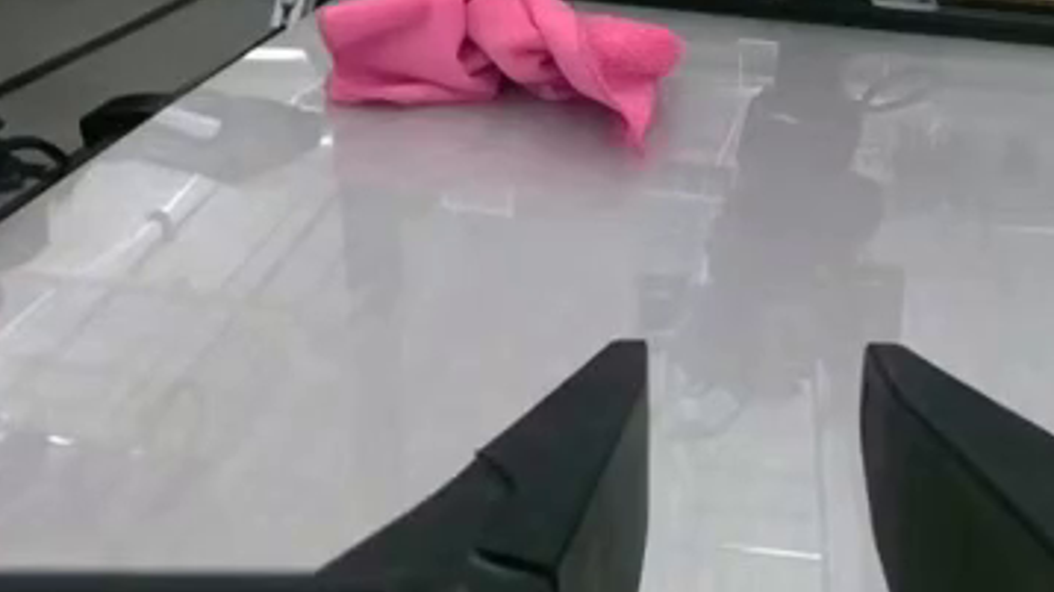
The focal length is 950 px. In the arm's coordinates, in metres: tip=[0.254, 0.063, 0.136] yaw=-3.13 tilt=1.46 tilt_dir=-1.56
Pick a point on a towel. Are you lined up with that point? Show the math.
Towel: pixel (499, 48)
Where the gripper would land if lowered vertically: below the picture
Offset right in the picture ≈ -0.100 m
Offset up in the picture ≈ 0.391 m
Picture right, in the arm's axes = (cos(yaw), sin(yaw)) = (cos(-3.13), sin(-3.13)) = (-1.000, -0.012)
Picture up, in the arm's axes = (-sin(yaw), cos(yaw)) = (0.012, -1.000)
Move = offset right × picture right + offset up × picture up = -0.100 × (-1.000, -0.012) + 0.391 × (0.012, -1.000) = (0.105, -0.390) m
Target = tip + move = (0.254, 0.063) + (0.105, -0.390) = (0.359, -0.327) m
Distance to move = √(0.105² + (-0.390)²) = 0.404 m
Lined up (within 0.02 m)? 0.404 ≥ 0.02, so no
